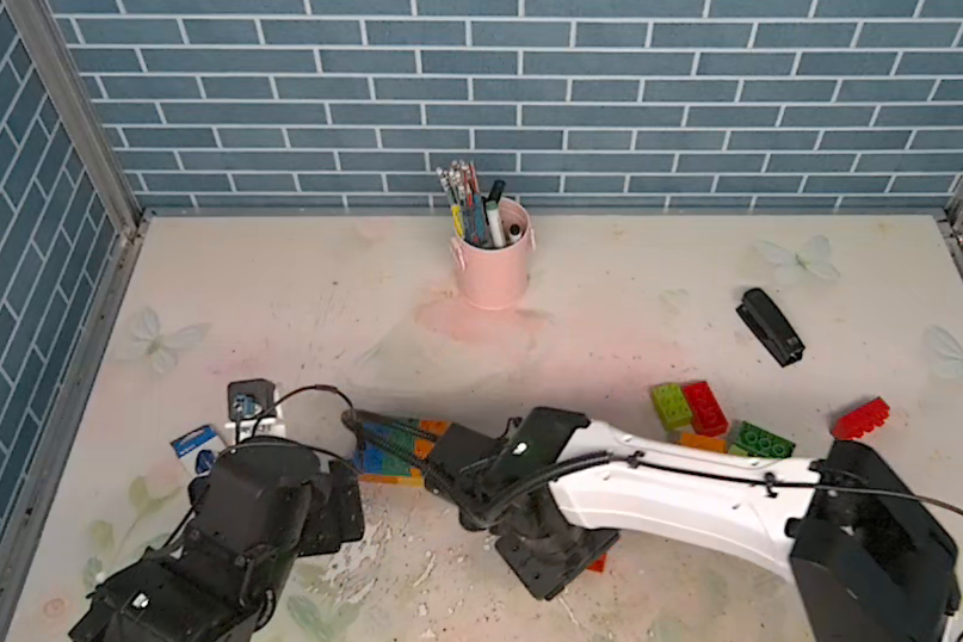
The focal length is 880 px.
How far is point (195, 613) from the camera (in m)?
0.52
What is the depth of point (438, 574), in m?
0.91
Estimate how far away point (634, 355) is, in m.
1.08
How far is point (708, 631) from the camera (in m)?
0.87
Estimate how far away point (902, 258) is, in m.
1.21
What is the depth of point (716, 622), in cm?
87.7
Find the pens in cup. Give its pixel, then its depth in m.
(486, 229), 1.069 m
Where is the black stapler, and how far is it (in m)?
(784, 346), 1.067 m
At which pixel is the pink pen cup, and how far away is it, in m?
(493, 277), 1.089 m
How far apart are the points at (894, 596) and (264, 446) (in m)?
0.41
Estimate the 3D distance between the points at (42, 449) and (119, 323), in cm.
17.3
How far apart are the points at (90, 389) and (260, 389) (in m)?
0.50
